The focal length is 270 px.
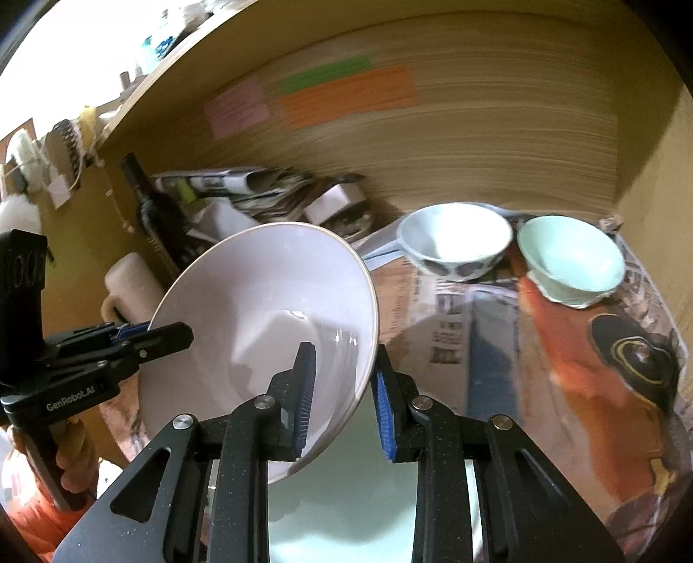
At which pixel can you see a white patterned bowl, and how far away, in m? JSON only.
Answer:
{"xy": [455, 243], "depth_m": 0.343}

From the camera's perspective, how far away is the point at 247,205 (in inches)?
14.28

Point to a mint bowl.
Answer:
(572, 256)

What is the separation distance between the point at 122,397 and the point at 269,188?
0.398 metres

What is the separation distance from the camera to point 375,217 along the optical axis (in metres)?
0.416

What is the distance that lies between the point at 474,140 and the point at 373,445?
378mm

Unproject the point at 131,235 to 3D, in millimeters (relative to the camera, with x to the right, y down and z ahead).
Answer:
(-363, -93, 366)

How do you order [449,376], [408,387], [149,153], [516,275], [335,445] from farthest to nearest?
[149,153]
[516,275]
[449,376]
[335,445]
[408,387]

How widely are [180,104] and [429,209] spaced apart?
0.449 meters

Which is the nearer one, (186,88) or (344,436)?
(344,436)

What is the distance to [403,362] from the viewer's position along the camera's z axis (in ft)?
0.769

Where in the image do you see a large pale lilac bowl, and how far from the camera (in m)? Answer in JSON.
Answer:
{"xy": [264, 329], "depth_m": 0.175}

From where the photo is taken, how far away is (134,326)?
6.00 inches

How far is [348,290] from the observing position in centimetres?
13.6

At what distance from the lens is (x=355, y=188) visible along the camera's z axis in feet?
1.298

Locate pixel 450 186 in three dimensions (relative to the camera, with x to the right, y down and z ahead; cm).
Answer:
(16.9, -15.0, 35.3)

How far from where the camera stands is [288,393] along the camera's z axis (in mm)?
82

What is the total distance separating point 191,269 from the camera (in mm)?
168

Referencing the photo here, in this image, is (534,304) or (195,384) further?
(534,304)

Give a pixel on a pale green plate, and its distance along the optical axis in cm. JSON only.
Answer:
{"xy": [347, 511], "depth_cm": 13.8}

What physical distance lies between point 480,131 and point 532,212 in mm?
146
